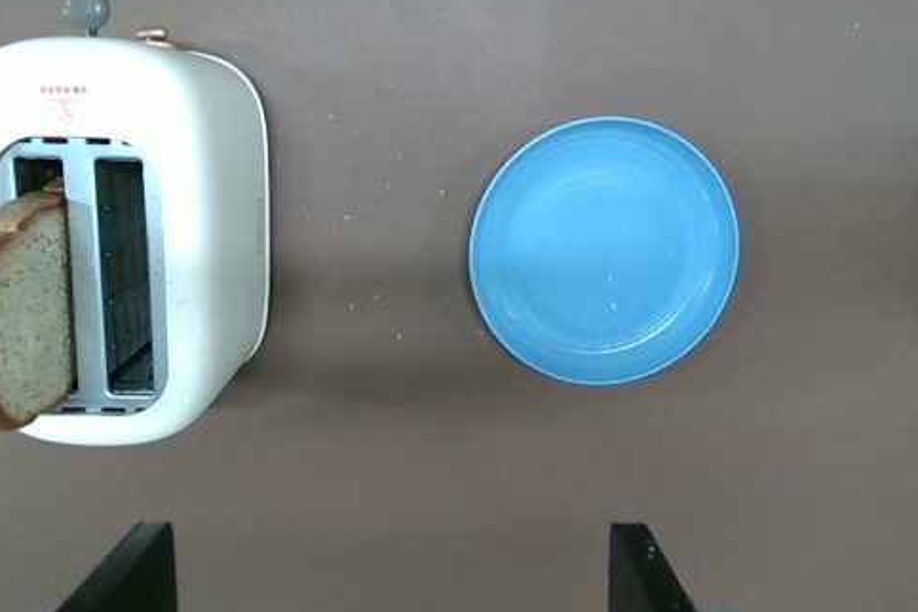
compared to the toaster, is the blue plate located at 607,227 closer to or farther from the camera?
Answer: farther
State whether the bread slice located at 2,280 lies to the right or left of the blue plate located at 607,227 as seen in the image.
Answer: left
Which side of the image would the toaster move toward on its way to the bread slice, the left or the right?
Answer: left
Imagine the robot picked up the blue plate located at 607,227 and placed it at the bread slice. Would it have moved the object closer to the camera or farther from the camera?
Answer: closer
